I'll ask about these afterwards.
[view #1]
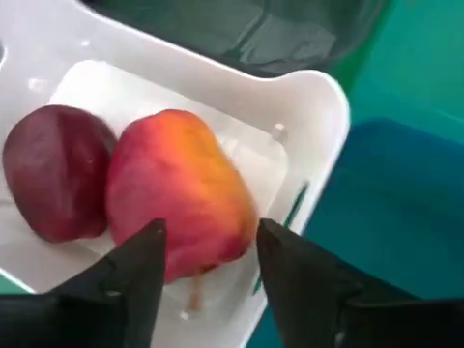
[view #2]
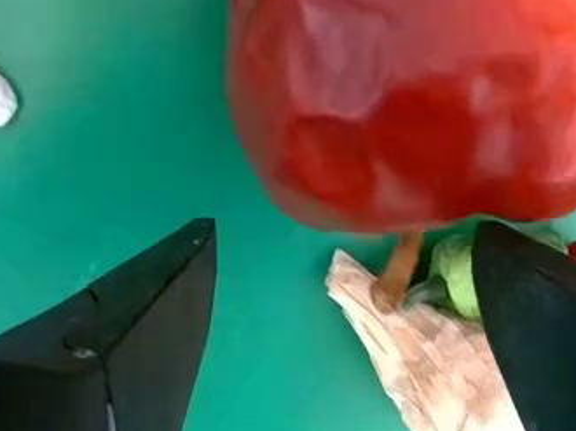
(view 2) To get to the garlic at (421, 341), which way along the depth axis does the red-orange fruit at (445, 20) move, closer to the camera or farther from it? farther
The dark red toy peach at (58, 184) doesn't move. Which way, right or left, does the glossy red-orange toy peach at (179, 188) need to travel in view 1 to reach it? left
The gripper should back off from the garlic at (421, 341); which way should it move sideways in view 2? left
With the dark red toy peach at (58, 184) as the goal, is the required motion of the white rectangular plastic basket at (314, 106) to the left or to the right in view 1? left
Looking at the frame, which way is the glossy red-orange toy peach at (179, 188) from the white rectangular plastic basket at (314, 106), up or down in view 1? down
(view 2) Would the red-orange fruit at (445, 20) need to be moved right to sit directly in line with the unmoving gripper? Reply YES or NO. NO
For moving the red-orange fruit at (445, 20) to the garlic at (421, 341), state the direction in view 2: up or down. down
